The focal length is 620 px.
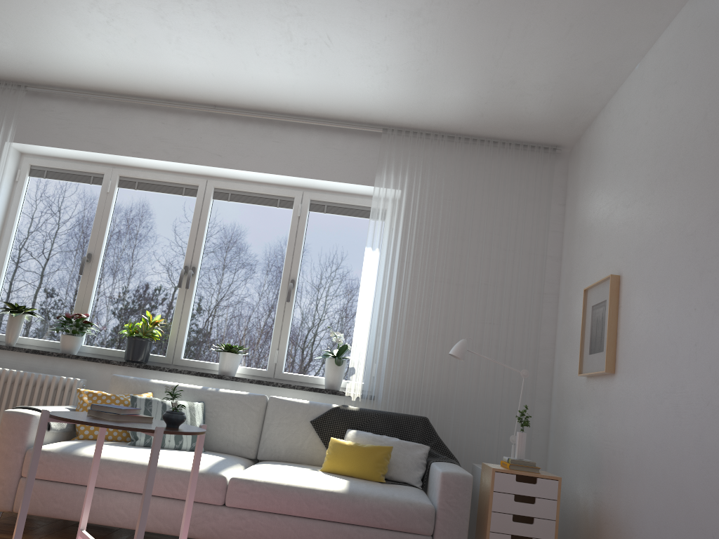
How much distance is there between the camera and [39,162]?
492cm

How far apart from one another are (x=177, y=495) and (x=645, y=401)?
2.29 meters

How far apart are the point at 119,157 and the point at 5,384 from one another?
1.81 m

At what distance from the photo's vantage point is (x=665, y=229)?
2847mm

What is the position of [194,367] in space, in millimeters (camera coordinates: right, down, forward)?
(-1212, 641, 4584)

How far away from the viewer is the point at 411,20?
132 inches

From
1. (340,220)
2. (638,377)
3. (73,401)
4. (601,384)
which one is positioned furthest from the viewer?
(340,220)

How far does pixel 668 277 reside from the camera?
275 cm

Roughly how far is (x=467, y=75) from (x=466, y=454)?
244 cm

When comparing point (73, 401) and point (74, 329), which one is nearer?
point (73, 401)

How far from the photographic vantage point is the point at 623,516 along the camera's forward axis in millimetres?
2894

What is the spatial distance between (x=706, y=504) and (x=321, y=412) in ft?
7.44

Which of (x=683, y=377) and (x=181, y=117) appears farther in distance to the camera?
(x=181, y=117)

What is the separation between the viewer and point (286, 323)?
15.2ft

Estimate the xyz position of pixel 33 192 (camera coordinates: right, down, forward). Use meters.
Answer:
(-2.57, -0.69, 4.91)

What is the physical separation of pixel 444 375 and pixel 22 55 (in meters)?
3.67

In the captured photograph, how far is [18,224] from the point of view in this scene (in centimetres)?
486

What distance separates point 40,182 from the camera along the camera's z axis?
4.93 meters

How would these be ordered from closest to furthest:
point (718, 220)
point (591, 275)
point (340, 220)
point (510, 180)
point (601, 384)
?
point (718, 220) → point (601, 384) → point (591, 275) → point (510, 180) → point (340, 220)

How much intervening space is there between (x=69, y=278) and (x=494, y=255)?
3.20 m

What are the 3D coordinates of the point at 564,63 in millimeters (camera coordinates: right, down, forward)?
(1165, -1235, 3544)

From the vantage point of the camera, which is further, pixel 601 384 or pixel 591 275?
pixel 591 275

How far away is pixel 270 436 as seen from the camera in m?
3.88
